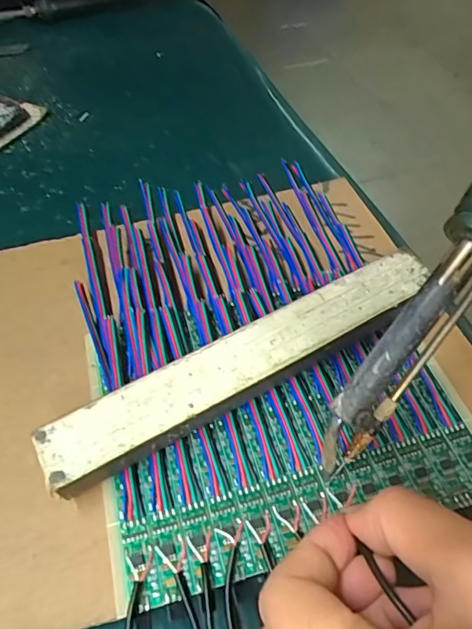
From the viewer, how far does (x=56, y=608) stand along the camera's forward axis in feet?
0.580

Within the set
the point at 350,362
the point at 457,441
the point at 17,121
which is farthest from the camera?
the point at 17,121

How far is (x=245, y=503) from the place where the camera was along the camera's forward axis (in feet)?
0.651

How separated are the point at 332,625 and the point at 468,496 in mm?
101

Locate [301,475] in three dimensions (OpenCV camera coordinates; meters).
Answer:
(0.028, 0.069, 0.206)

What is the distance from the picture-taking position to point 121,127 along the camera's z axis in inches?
17.83

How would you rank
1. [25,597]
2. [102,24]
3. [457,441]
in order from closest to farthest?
[25,597], [457,441], [102,24]

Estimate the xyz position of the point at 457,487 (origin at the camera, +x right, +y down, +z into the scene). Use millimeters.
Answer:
(92, 72, 200)

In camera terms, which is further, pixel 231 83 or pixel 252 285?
pixel 231 83

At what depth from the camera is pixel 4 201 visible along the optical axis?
37.2 centimetres

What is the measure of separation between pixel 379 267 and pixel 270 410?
0.304 ft

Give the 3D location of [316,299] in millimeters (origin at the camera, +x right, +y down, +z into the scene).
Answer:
(39, -7, 234)

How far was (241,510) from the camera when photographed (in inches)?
7.73

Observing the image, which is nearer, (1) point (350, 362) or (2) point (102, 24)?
(1) point (350, 362)

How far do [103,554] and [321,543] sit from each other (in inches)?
3.37

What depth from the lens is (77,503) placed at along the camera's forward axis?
0.199 m

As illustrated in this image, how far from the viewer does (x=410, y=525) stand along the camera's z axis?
5.90 inches

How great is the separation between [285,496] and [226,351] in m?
0.066

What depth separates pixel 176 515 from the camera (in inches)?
7.70

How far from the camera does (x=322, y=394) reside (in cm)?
22.9

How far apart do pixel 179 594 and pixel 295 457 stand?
0.070 m

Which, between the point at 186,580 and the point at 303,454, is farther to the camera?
the point at 303,454

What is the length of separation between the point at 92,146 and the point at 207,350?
0.926 ft
